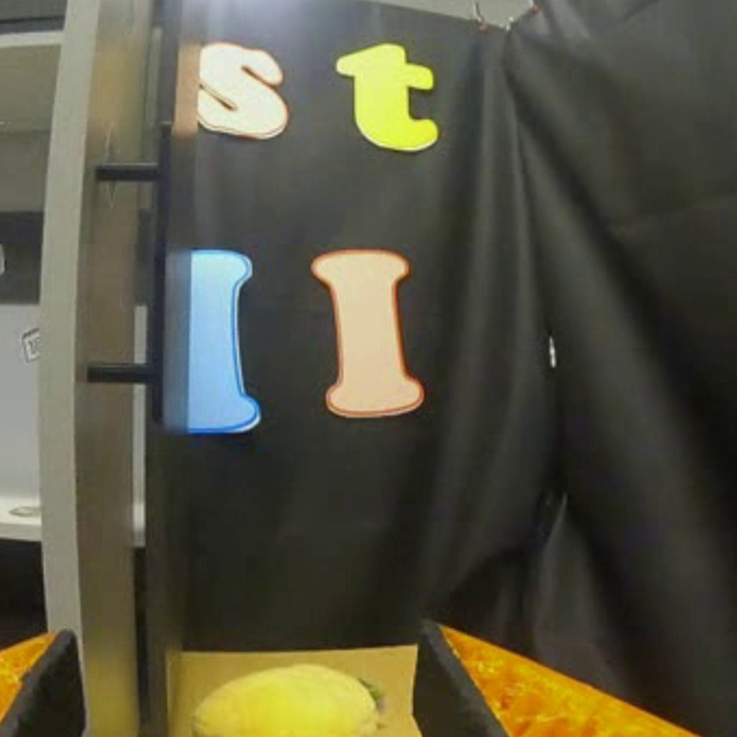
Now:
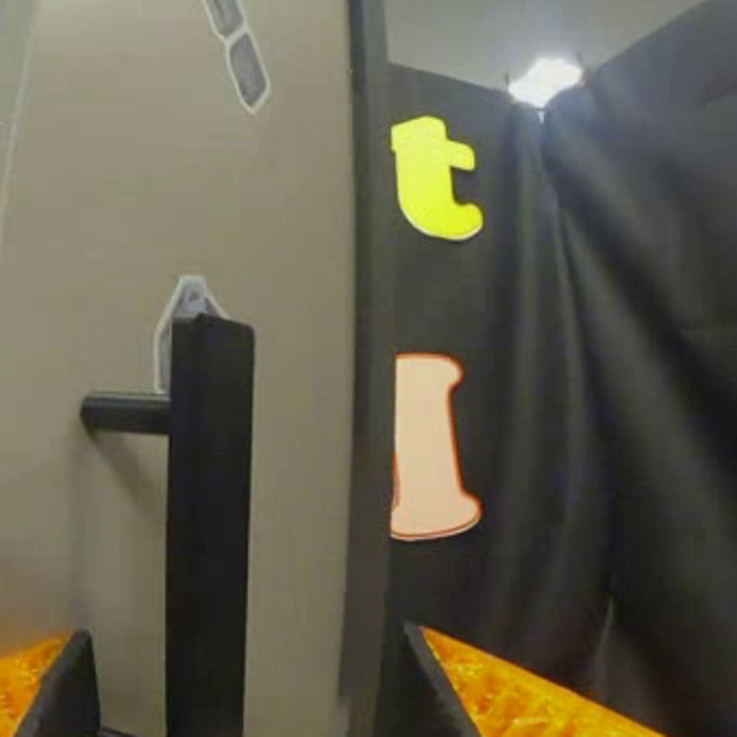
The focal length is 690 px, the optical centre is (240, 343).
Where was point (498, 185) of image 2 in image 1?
[459, 101]
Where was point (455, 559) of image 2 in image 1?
[404, 438]
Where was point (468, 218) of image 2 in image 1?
[425, 131]
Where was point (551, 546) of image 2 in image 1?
[500, 429]
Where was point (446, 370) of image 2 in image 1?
[392, 266]
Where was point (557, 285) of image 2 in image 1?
[512, 189]
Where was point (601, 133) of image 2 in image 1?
[548, 49]
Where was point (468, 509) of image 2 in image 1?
[412, 392]
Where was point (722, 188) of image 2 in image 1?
[642, 89]
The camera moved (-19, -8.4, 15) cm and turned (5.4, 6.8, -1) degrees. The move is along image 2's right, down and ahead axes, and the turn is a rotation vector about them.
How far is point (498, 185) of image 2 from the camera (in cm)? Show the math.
In image 1: (459, 101)
Lens distortion: too large to triangulate
Depth ~ 117.1 cm
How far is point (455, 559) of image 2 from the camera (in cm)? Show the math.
In image 1: (404, 438)
Lens distortion: too large to triangulate
Depth ~ 94.9 cm
